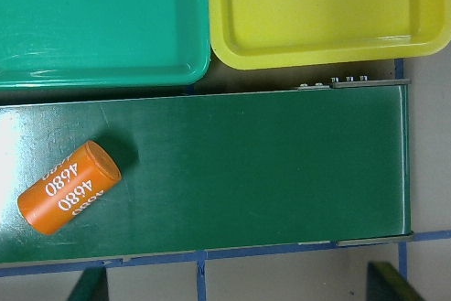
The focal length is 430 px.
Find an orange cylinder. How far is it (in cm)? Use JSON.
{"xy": [88, 173], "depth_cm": 37.1}
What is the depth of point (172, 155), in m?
0.402
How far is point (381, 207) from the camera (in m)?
0.418
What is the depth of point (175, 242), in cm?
40.7
